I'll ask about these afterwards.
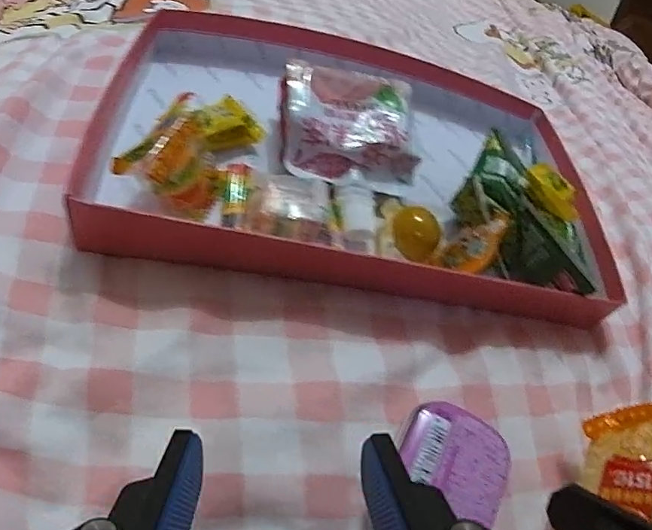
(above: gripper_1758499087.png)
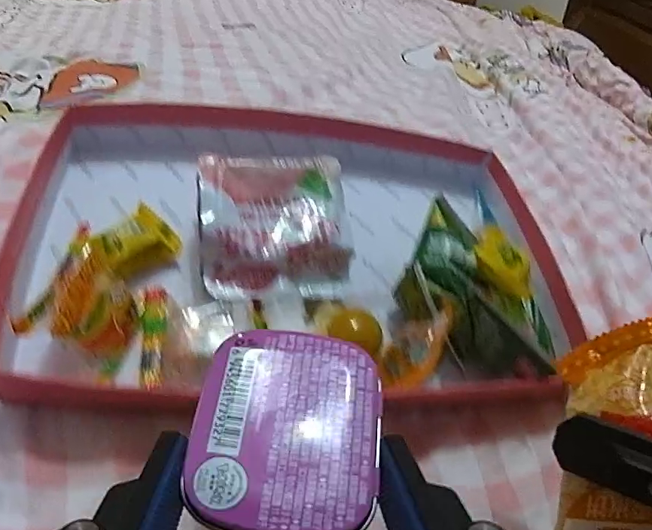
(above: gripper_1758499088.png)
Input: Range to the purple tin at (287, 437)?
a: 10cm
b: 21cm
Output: a
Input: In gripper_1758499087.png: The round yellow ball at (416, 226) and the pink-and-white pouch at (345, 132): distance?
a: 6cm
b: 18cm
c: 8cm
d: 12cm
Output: a
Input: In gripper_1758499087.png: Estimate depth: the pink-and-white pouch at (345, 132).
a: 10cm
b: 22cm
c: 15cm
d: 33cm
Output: b
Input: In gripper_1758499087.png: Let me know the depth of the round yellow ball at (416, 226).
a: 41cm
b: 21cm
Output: b
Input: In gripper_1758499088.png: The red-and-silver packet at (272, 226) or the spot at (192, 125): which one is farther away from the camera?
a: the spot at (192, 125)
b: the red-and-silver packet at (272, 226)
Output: a
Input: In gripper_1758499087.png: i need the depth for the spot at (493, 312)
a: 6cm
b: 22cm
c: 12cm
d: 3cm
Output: b
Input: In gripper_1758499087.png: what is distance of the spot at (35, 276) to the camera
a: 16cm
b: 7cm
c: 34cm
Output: a
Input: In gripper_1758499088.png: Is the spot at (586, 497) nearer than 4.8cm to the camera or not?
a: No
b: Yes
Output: a
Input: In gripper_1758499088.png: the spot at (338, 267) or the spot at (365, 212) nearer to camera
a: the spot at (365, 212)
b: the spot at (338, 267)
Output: b
